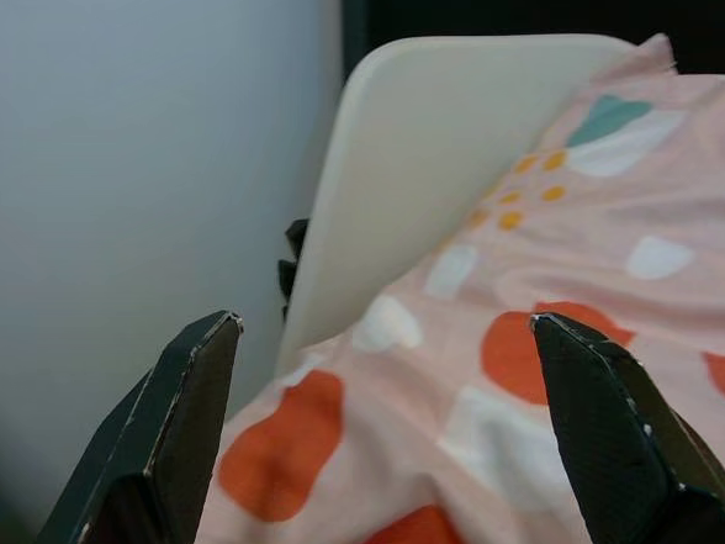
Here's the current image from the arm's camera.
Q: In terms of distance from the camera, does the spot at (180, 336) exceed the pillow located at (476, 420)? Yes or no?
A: No
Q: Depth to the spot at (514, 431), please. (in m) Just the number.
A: 0.171
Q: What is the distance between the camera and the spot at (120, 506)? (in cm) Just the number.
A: 6.5
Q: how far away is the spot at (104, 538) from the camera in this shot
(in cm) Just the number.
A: 6.3
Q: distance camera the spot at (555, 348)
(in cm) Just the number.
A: 10.5
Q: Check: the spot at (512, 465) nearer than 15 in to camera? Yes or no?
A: Yes
